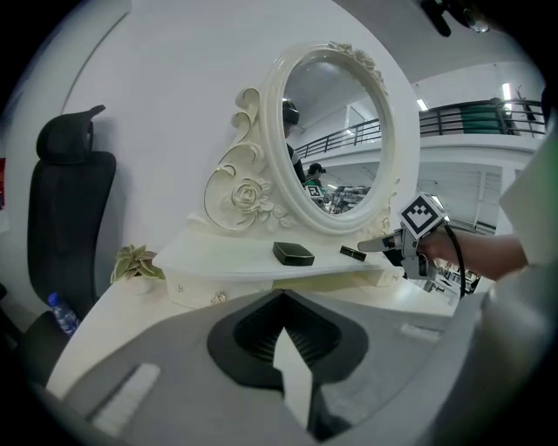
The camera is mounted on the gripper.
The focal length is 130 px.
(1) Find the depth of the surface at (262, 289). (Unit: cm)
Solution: Approximately 20.4 cm
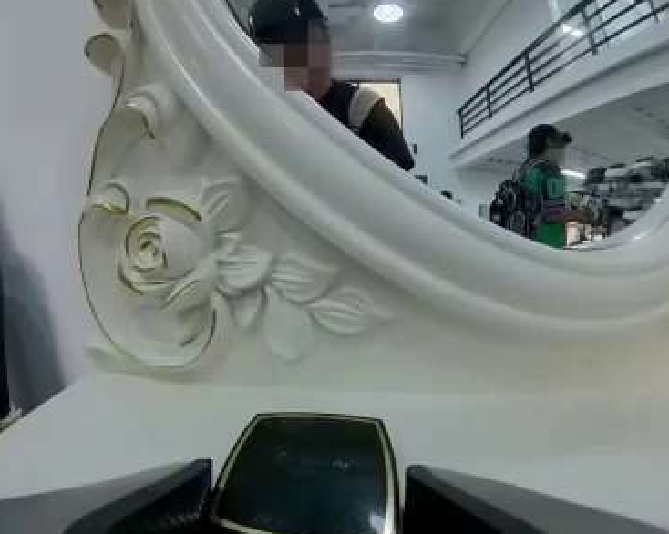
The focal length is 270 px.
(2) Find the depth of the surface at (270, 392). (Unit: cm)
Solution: Approximately 16.4 cm
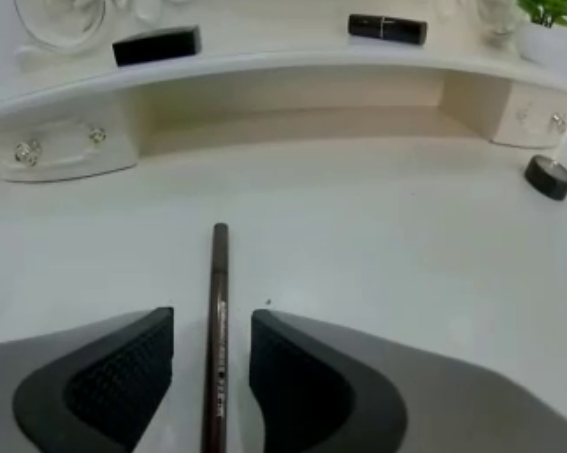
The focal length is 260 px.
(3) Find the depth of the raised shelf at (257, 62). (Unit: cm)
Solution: Approximately 16.4 cm
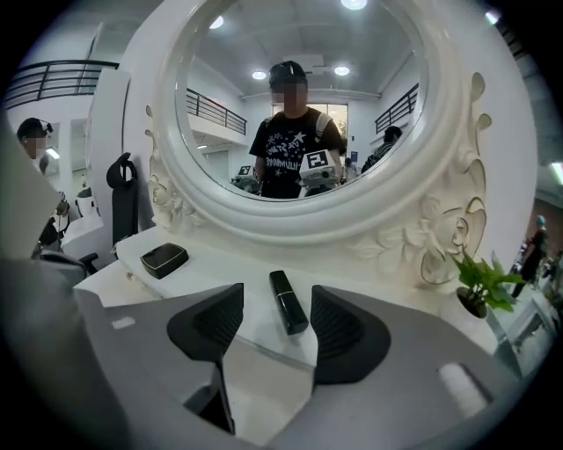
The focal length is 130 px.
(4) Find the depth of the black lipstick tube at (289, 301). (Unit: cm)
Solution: Approximately 12.1 cm
